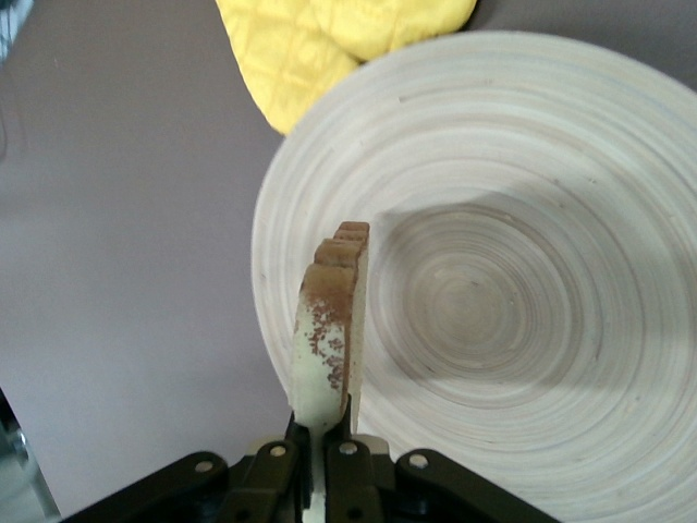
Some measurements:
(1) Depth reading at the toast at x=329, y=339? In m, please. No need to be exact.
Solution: About 0.12 m.
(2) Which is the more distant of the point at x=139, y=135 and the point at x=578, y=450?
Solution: That's the point at x=139, y=135.
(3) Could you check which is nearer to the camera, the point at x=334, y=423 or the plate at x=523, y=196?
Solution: The point at x=334, y=423 is the nearer one.
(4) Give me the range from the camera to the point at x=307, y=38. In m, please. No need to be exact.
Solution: 0.27 m or so.
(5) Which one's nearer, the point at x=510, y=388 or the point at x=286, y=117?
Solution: The point at x=510, y=388 sits closer.
